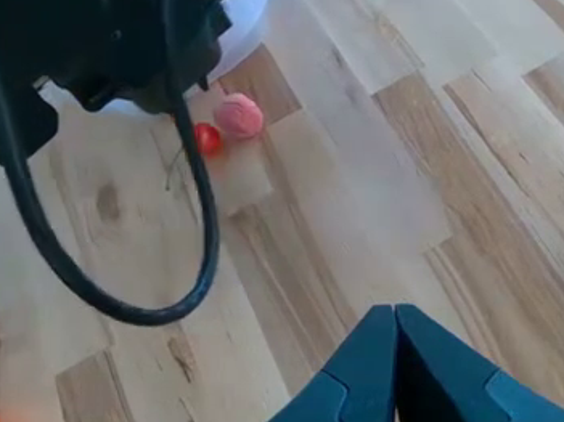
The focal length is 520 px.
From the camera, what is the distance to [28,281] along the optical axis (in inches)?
15.03

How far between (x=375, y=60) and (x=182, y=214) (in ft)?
0.579

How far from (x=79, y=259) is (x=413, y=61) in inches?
10.72

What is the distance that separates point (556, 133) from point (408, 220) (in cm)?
11.0

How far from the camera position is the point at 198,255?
351mm

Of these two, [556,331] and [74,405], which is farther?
[74,405]

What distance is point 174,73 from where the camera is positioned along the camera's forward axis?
263 mm

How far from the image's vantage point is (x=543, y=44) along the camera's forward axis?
0.346 m

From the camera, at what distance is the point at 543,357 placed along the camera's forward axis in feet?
0.857

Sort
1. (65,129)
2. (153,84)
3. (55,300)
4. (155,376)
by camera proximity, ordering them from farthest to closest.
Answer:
(65,129) → (55,300) → (155,376) → (153,84)

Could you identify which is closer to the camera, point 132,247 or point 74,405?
point 74,405

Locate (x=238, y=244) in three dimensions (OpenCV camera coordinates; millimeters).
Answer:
(-27, 22, 346)

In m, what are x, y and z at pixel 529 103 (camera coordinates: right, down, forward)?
(0.163, -0.071, 0.330)

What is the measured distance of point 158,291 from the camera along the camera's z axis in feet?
1.142

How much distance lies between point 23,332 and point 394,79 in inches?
12.04

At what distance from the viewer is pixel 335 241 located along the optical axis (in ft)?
1.073

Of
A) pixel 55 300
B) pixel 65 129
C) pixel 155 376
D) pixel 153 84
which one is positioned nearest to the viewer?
pixel 153 84

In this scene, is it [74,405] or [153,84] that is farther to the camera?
[74,405]

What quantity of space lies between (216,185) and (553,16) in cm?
26.5

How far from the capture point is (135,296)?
1.154ft

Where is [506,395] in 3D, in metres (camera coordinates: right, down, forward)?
(0.029, 0.024, 0.064)

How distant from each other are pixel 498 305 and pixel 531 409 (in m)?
0.240

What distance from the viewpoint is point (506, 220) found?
0.984ft
